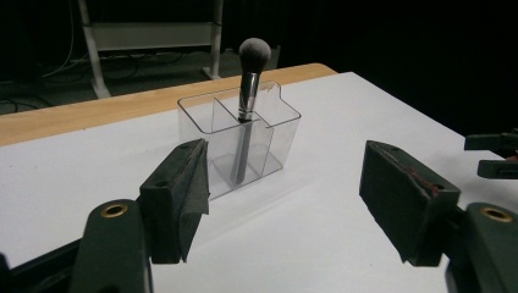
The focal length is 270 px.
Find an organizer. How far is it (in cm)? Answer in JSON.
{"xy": [208, 111], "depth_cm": 29.1}
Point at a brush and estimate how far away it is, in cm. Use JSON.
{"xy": [254, 48], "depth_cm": 27.5}
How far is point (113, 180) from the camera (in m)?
0.298
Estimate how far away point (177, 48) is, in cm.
211.5
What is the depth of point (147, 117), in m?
0.393
